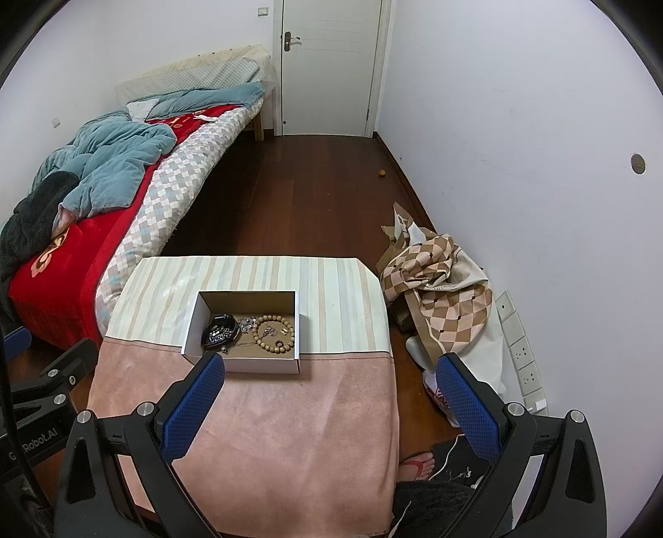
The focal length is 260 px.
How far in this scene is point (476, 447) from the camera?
0.217ft

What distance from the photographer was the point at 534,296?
1.850ft

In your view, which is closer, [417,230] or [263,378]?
[263,378]

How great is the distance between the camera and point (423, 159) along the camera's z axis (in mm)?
1262

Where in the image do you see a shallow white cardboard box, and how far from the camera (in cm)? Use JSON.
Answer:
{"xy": [245, 364], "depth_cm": 35.0}

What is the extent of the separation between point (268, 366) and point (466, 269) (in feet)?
2.43

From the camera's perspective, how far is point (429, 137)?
1.14 meters

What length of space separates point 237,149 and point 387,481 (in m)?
2.29

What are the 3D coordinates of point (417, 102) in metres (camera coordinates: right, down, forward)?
(0.522, -1.061, 1.176)

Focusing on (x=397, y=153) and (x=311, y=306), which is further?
(x=397, y=153)

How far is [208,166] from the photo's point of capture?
2.845ft

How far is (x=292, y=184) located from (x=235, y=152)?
2.545 ft

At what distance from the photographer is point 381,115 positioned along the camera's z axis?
1.88m

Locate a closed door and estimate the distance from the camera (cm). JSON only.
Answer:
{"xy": [332, 66], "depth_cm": 155.4}

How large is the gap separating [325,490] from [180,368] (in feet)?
1.01

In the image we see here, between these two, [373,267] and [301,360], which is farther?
[373,267]

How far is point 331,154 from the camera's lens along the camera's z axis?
1839mm

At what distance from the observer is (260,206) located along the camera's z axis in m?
1.36

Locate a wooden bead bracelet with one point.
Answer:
(274,333)

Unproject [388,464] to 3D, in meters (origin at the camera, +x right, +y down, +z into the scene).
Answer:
(0.089, 0.279, 0.309)
